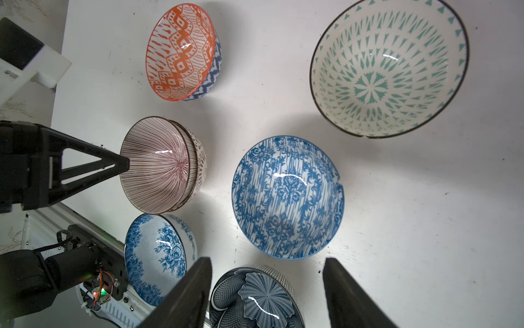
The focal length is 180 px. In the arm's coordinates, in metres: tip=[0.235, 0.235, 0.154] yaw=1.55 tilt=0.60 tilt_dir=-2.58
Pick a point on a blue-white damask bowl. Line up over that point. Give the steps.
Blue-white damask bowl: pixel (286, 195)
Where the gripper would land: (302, 211)
Error right in the picture ≈ -0.021 m
Error up in the picture ≈ 0.016 m
Picture right, in the arm's axes = (cos(yaw), sin(yaw)) = (cos(1.55), sin(1.55)) = (0.021, 1.000)
Picture up, in the arm's axes = (-sin(yaw), cos(yaw)) = (-1.000, 0.021)
Move = error right × picture right + error up × picture up = -0.021 × (0.021, 1.000) + 0.016 × (-1.000, 0.021) = (-0.016, -0.021) m
Target = tip + move = (0.235, 0.235) + (-0.016, -0.021) = (0.219, 0.214) m
Distance to move = √((-0.016)² + (-0.021)²) = 0.026 m
Lined up before moving (within 0.02 m)? 0.026 ≥ 0.02, so no
